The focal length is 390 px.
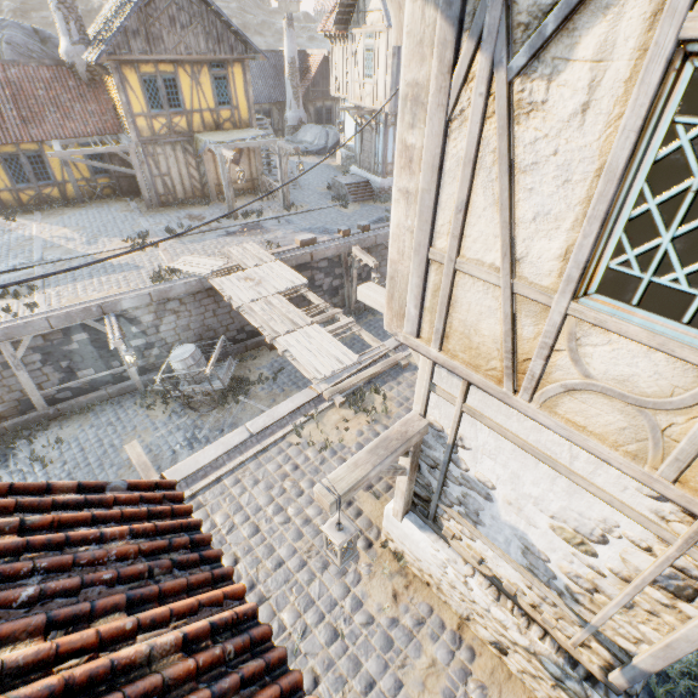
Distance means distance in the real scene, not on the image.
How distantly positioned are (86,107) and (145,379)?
1474cm

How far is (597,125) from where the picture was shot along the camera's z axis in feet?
6.88

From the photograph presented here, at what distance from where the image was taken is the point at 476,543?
4913 mm

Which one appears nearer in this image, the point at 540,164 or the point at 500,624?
the point at 540,164

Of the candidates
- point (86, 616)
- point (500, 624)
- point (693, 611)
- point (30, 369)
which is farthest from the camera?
point (30, 369)

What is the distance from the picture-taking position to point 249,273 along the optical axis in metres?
13.3

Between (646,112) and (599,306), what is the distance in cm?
106

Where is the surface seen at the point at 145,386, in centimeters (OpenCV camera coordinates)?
(-730, 135, 1394)

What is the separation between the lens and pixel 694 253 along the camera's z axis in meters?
2.01

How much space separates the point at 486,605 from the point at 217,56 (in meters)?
21.8

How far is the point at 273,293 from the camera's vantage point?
1230 centimetres

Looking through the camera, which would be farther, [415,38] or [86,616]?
[415,38]

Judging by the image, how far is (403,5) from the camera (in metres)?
2.67

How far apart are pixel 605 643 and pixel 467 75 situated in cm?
528

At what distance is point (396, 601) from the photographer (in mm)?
5669

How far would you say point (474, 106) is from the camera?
2494 mm

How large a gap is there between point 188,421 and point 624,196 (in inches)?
510

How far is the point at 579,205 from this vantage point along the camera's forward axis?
2.32 m

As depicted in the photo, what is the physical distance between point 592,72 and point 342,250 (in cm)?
1444

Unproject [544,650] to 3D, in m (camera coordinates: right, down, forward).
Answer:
(2.24, 3.45, 4.42)

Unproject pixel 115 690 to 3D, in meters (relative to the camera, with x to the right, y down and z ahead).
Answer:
(-1.22, 1.78, 2.03)

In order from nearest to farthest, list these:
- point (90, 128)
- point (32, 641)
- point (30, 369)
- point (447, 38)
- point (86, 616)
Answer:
point (32, 641) < point (86, 616) < point (447, 38) < point (30, 369) < point (90, 128)

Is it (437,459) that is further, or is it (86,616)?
(437,459)
